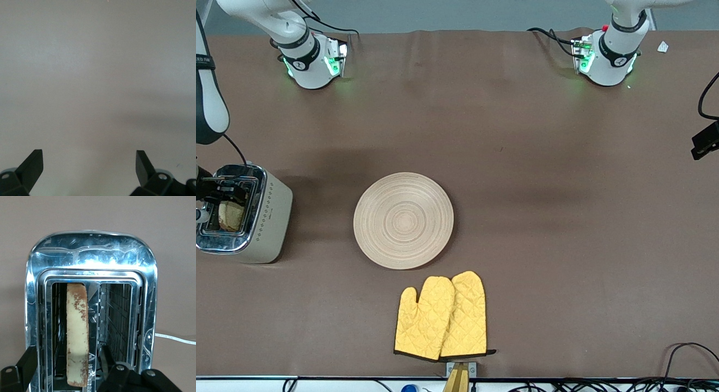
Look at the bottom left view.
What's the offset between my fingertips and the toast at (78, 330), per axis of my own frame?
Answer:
right by 0.010 m, up by 0.032 m, back by 0.025 m
